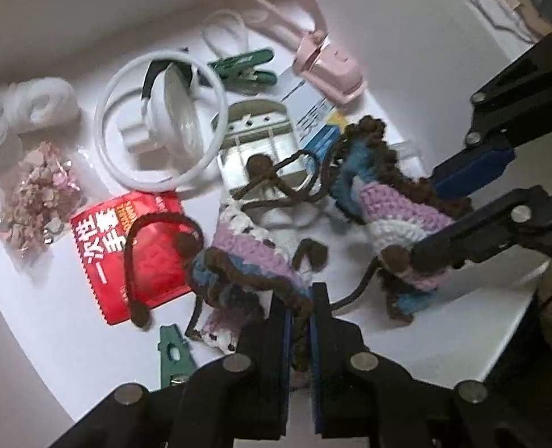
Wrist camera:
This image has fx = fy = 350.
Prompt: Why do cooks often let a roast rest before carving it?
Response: Resting helps the meat keep its juices when it is cut.

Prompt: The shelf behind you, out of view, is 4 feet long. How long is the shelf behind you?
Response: The shelf behind me is 4 feet long.

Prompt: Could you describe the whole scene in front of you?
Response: I'm looking down into a white container holding a mix of small items, including a red packet, green clips, a pink object and a white ring-shaped item. Two striped knitted or crocheted pieces with brown cords lie among them. Dark gripper jaws reach in from the bottom and from the right.

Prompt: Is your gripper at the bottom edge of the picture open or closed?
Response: Closed, or nearly closed.

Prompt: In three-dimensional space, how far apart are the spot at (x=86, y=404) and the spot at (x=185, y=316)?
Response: 8.3 cm

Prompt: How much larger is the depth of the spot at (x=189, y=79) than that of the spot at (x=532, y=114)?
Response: 7.6 cm

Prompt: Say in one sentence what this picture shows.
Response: It shows dark gripper jaws reaching towards two striped knitted pieces in a white container of assorted small items.

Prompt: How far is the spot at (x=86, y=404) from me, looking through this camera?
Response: 15.9 cm

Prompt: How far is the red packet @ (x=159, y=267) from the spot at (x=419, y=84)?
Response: 20.9 cm

